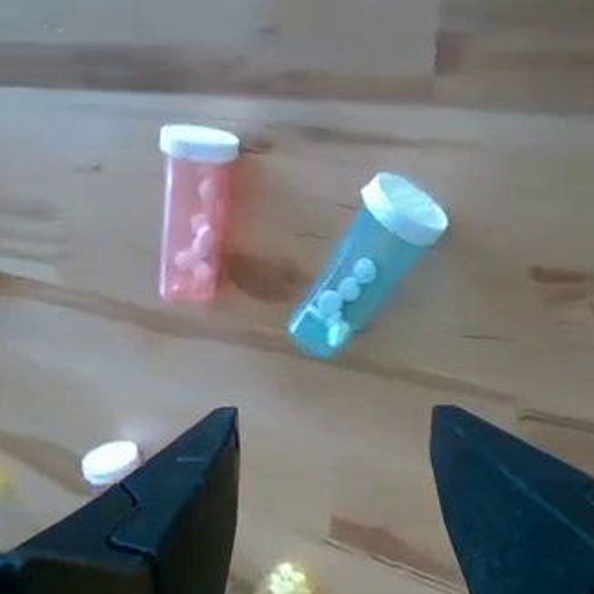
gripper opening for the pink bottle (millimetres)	23
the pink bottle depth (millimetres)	203
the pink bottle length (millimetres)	67
